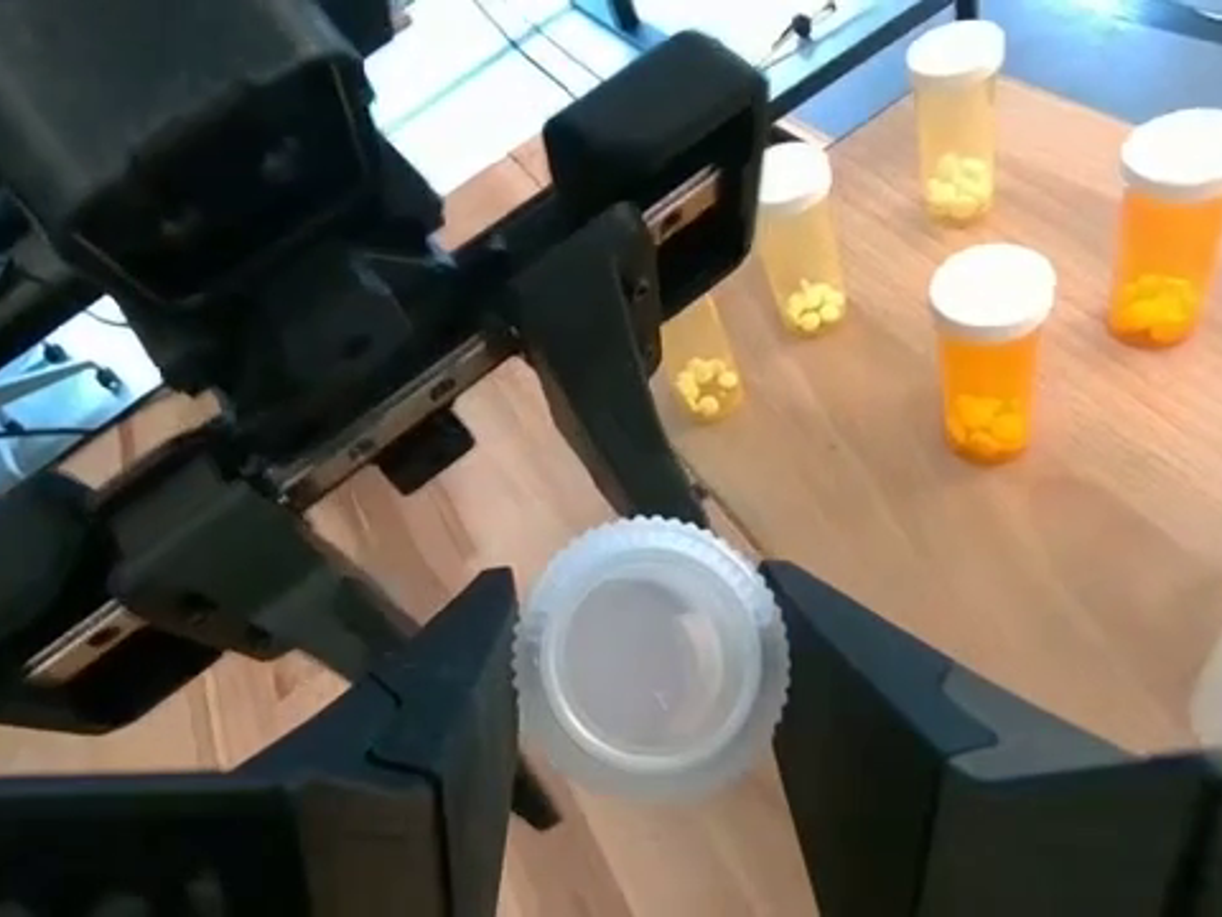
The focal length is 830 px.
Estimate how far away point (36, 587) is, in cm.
13.3
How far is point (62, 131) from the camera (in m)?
0.10
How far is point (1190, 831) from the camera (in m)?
0.04
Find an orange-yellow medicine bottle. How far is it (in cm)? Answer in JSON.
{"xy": [1190, 156], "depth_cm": 19.4}
